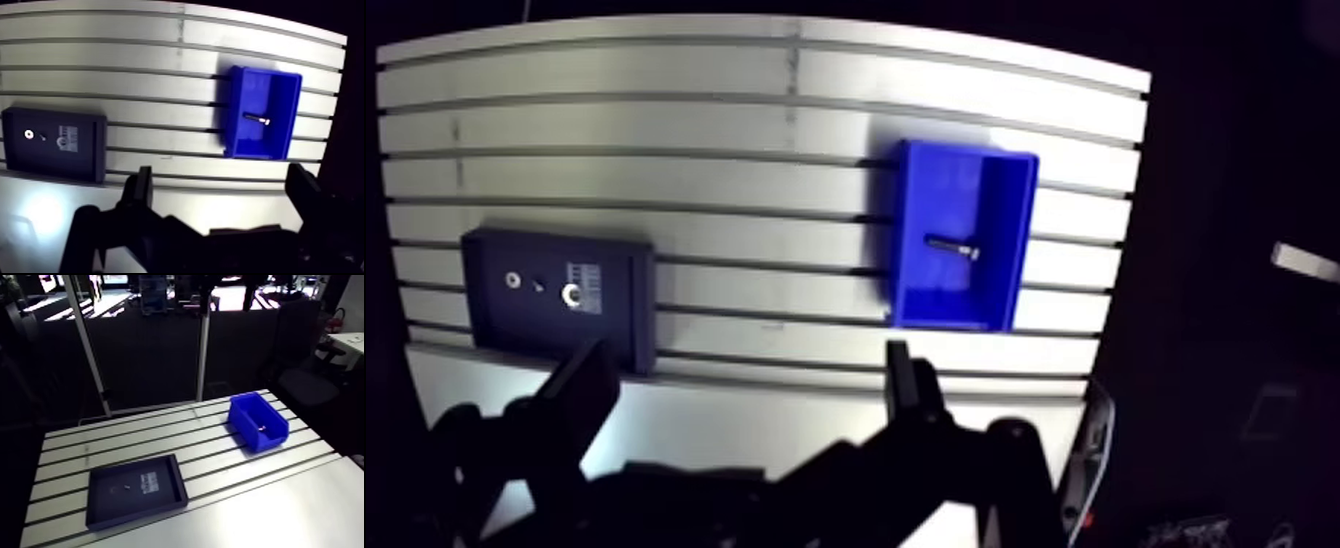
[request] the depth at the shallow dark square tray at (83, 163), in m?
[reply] approximately 0.515 meters
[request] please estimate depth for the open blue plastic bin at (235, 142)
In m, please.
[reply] approximately 0.447 meters
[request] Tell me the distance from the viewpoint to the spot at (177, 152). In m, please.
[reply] approximately 0.530 meters
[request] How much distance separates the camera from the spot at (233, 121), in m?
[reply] approximately 0.457 meters
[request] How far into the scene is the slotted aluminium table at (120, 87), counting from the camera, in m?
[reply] approximately 0.475 meters
